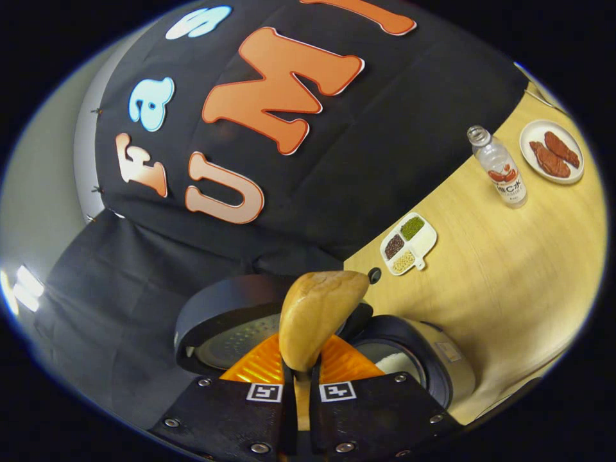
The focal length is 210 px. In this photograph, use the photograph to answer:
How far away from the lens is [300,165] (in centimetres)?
53.2

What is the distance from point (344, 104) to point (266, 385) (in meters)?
0.54

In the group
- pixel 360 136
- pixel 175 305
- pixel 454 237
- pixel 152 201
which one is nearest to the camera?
pixel 454 237

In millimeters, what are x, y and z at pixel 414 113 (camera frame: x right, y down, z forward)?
(262, -321, 371)

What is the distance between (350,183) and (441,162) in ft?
0.91

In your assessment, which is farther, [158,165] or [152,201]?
[152,201]

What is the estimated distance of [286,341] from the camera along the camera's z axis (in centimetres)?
8.3

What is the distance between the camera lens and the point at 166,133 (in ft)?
1.53

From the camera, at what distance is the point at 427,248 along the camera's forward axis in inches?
16.67

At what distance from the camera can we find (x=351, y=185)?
22.14 inches

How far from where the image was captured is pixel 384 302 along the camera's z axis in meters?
0.48

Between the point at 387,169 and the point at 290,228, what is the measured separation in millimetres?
384

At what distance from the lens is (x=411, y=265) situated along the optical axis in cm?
44.2

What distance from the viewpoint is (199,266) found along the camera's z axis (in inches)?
33.40

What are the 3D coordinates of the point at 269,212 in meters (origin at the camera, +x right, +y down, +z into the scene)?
(-0.124, -0.070, 0.663)

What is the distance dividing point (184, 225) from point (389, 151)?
78.3 centimetres

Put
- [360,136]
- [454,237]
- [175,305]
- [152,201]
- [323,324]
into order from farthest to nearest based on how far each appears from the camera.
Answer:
1. [175,305]
2. [152,201]
3. [360,136]
4. [454,237]
5. [323,324]

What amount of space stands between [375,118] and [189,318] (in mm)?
540

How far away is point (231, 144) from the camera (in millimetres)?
495

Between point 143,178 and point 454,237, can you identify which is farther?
point 143,178

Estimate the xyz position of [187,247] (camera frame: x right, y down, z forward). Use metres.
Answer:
(-0.538, 0.081, 0.804)

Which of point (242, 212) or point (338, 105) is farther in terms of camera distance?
point (242, 212)

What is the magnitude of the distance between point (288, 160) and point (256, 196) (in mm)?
173
